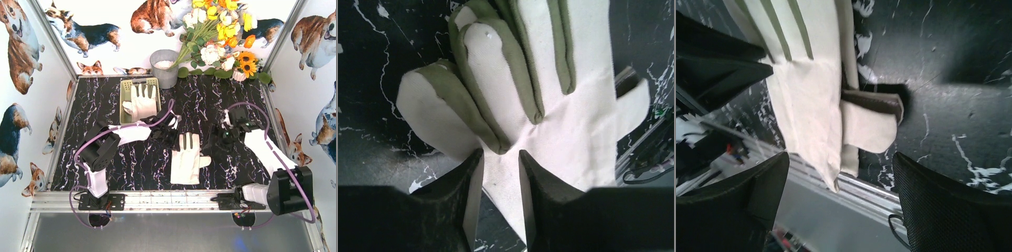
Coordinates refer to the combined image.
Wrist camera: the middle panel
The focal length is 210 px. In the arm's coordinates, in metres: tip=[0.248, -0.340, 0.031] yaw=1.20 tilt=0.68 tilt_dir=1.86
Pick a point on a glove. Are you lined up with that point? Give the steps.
Glove: pixel (574, 121)
Where the gripper would land, going straight down: (501, 153)
Offset right in the image ≈ 0.070 m
Offset up in the image ≈ 0.011 m
Image right, in the arm's axes = (cos(yaw), sin(yaw)) = (cos(1.20), sin(1.20)) = (0.362, 0.932)
Image up, in the arm's axes = (-sin(yaw), cos(yaw)) = (-0.932, 0.362)
Move = offset right × image right + offset up × image up = 0.070 × (0.362, 0.932) + 0.011 × (-0.932, 0.362) = (0.015, 0.069) m
Target = tip + move = (0.248, -0.340) + (0.015, 0.069) = (0.263, -0.271) m
Distance to move = √(0.015² + 0.069²) = 0.071 m
Lined up (within 0.02 m)? 0.071 ≥ 0.02, so no
